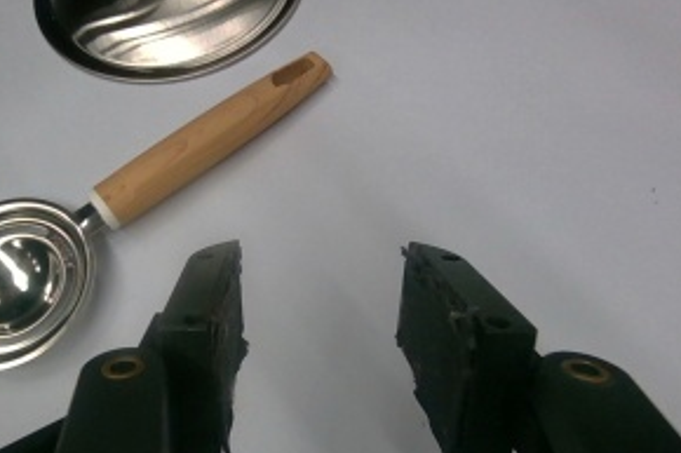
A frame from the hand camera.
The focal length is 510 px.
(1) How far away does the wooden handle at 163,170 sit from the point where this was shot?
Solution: 20.9 centimeters
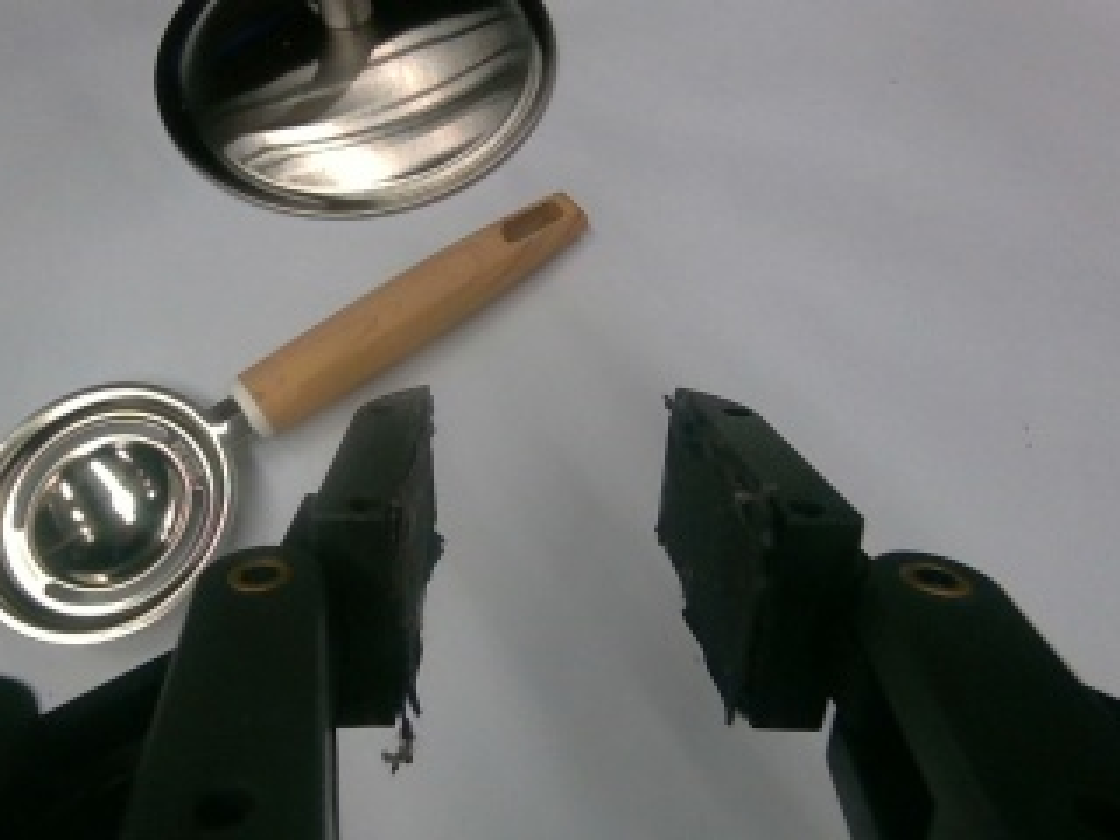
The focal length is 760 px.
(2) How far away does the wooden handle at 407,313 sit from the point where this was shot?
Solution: 22.3 centimeters
